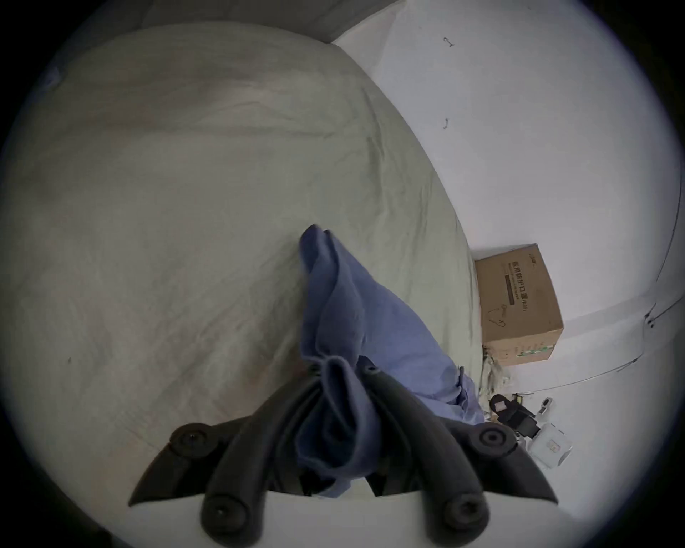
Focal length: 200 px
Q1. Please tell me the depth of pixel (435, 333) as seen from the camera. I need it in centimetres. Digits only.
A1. 33.5

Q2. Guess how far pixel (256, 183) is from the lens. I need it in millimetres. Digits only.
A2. 135

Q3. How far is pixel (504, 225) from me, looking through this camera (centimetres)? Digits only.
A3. 92.9

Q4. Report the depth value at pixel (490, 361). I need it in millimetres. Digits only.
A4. 820

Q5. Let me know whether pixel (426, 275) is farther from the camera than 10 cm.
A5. yes

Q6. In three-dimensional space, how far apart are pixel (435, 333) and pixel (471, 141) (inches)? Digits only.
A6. 35.3

